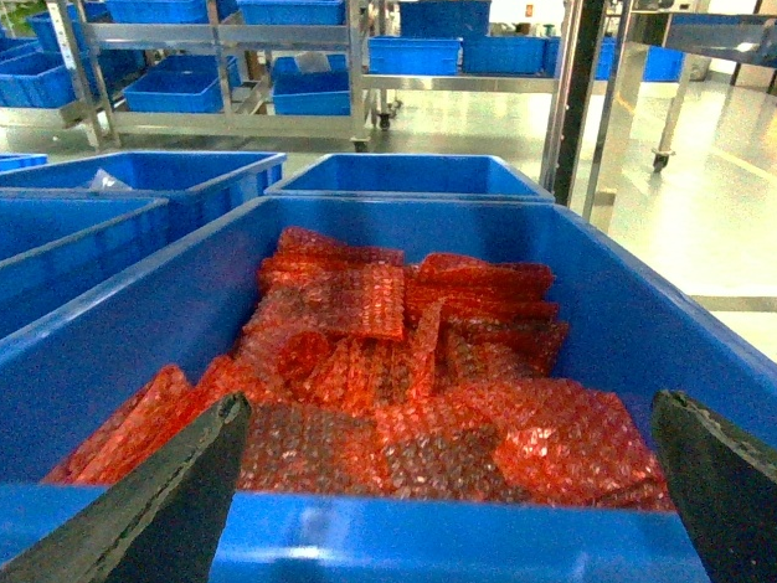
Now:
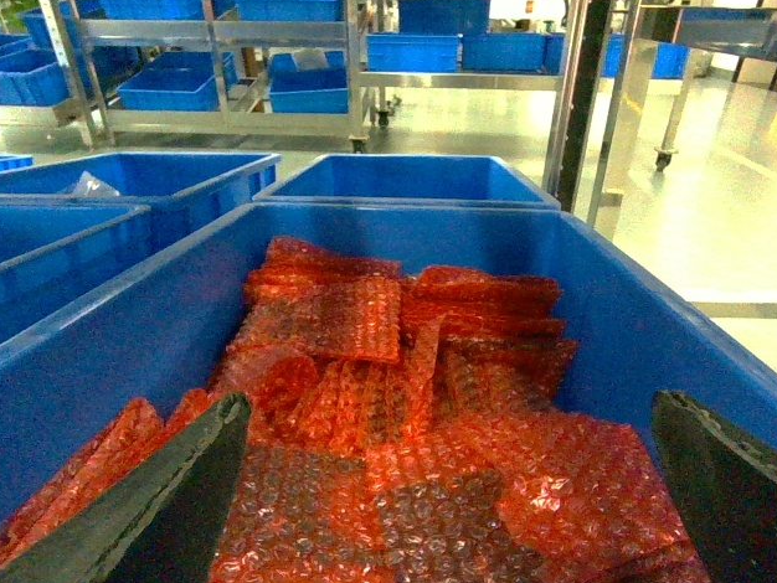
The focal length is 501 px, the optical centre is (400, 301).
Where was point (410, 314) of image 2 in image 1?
[413, 297]
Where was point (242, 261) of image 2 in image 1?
[255, 249]
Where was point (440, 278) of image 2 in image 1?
[441, 265]
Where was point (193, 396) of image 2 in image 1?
[220, 361]
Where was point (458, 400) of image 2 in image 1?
[458, 372]
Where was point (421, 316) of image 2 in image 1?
[423, 300]
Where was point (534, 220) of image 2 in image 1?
[530, 212]
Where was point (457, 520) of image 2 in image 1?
[457, 464]
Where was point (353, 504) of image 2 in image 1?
[364, 453]
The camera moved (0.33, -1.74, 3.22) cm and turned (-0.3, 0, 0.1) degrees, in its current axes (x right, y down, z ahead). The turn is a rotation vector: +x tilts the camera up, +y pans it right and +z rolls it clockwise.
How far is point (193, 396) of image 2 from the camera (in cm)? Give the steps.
In image 1: (220, 361)
Lens distortion: small
With the camera's turn undone = (220, 361) rotated by (0.3, 0, -0.1) degrees = (220, 359)
Disparity in y = 359 − 396 = -37 px
Pixels from centre = 359 − 301 = 58 px
Depth = (focal length × move down − pixels from centre × move ahead) / disparity = (501 × (-1.74) − 58 × 3.22) / (-37) = (-871.74 − 186.76) / (-37) = -1058.5 / (-37) = 28.6 cm
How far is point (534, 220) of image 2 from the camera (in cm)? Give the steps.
In image 1: (530, 212)
Lens distortion: small
With the camera's turn undone = (530, 212) rotated by (0.3, 0, -0.1) degrees = (530, 209)
Disparity in y = 209 − 220 = -11 px
Pixels from centre = 209 − 301 = -92 px
Depth = (focal length × move down − pixels from centre × move ahead) / disparity = (501 × (-1.74) − (-92) × 3.22) / (-11) = (-871.74 − (-296.24)) / (-11) = -575.5 / (-11) = 52.3 cm
